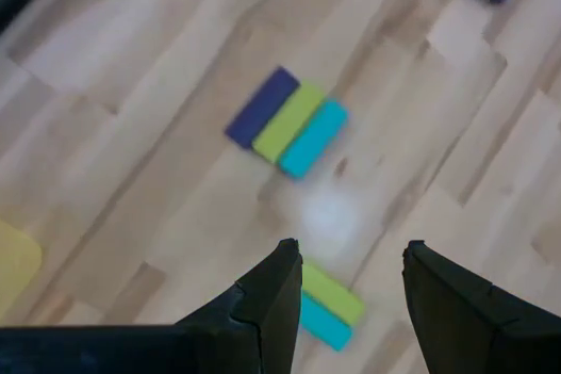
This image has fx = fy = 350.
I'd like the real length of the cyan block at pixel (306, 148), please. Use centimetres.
7.7
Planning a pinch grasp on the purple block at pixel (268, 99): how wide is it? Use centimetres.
2.3
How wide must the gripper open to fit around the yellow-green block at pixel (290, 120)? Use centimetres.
2.4
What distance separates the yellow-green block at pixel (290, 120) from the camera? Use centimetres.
29.7
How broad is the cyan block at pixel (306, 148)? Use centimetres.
2.3
